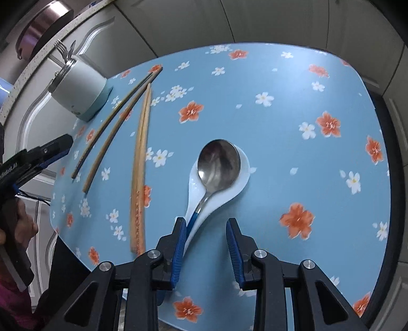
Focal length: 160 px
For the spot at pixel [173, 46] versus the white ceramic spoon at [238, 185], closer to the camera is the white ceramic spoon at [238, 185].
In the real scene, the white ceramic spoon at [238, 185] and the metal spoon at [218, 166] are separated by 22 millimeters, point to point.
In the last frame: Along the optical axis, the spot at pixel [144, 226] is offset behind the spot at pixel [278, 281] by 99 millimeters.
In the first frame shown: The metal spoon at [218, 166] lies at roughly 132 millimeters from the camera.
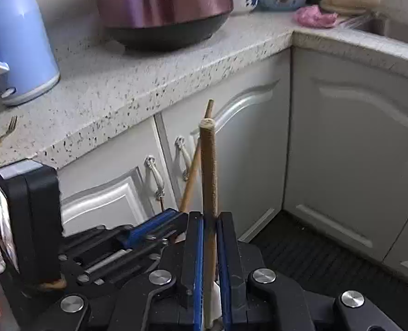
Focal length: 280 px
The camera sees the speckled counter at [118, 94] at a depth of 433 millimeters.
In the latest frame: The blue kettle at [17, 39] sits 407 millimeters from the camera.
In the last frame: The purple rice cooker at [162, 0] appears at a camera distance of 463 millimeters.
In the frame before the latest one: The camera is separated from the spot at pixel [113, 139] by 218 millimeters.
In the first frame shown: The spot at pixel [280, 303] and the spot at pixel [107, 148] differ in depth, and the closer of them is the spot at pixel [280, 303].
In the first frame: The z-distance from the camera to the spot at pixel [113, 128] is 221 millimeters.
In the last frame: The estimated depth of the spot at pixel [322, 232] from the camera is 1032 millimeters.
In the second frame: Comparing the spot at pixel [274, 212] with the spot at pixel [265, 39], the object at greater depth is the spot at pixel [274, 212].
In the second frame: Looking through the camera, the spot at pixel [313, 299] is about 70 millimeters away.
